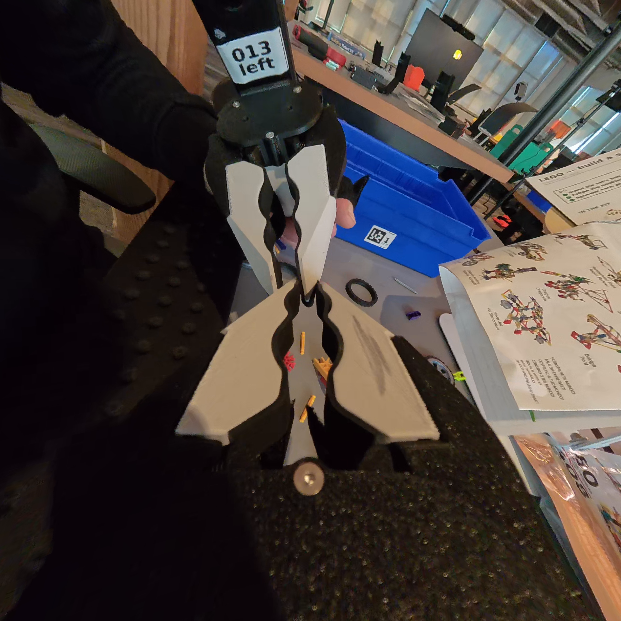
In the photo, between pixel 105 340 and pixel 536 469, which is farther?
pixel 536 469

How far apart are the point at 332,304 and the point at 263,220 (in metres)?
0.074

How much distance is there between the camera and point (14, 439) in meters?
0.133

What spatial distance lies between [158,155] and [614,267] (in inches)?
17.47

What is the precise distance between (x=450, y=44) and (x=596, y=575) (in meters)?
7.405

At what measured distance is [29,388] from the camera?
0.148 meters

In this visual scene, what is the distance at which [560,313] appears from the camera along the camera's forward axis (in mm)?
199

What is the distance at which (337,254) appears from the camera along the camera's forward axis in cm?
38.9

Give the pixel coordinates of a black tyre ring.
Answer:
(361, 292)

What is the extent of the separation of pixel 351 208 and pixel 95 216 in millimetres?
1285

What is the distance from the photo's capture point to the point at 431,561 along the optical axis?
42mm

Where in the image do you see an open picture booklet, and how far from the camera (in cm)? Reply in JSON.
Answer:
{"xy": [541, 319], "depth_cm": 19.9}

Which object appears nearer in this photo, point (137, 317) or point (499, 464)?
point (499, 464)

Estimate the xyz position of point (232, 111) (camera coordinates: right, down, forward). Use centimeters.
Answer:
(-5.4, -13.8, 18.3)

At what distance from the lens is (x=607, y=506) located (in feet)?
0.914

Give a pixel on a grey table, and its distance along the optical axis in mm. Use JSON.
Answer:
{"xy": [388, 302], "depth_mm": 365}

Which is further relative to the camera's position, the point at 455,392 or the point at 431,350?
the point at 431,350

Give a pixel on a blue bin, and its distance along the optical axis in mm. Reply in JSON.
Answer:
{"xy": [405, 206], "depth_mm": 357}

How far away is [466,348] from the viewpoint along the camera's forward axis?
0.273 metres

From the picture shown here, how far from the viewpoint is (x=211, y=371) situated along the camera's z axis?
0.080 metres

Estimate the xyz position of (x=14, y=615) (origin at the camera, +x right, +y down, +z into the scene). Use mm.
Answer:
(-114, 118, 103)
